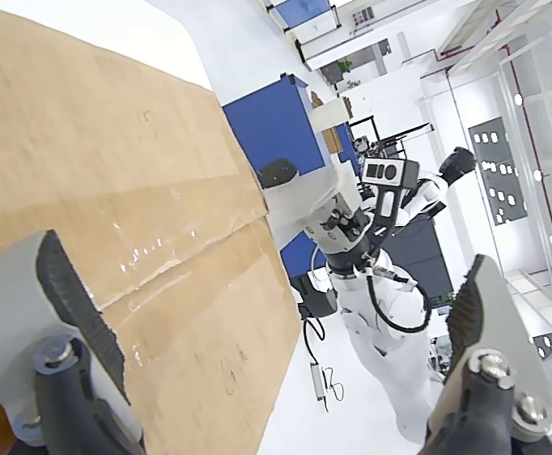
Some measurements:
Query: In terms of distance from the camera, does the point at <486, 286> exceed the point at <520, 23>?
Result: Nope.
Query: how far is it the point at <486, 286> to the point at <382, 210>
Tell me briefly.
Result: Estimated: 37.6 centimetres.
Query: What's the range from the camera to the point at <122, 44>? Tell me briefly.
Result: It's roughly 55.5 centimetres from the lens.
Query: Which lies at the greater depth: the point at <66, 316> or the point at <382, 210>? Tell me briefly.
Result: The more distant is the point at <382, 210>.
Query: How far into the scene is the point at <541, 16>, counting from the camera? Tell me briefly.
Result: Roughly 595.2 centimetres.
